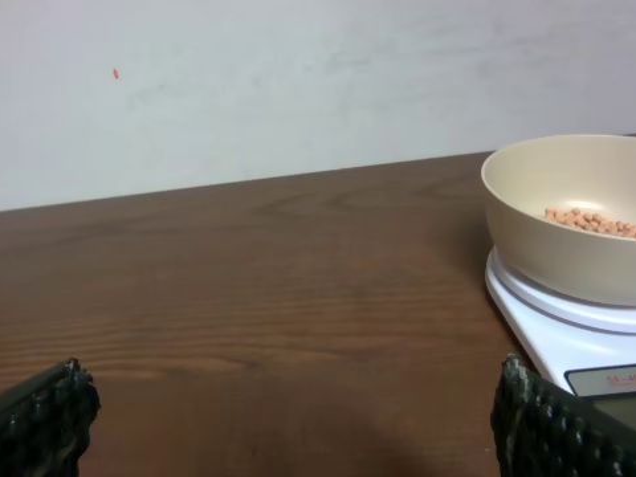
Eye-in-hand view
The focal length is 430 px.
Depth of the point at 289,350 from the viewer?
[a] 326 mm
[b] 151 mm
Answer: a
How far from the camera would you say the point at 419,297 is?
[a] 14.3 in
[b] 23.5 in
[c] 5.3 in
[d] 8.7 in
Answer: a
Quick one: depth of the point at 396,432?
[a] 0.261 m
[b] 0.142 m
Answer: a
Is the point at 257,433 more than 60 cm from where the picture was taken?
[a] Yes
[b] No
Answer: b
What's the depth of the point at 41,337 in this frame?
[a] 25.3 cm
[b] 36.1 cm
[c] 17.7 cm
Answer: b
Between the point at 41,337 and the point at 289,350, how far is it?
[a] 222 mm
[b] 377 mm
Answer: a
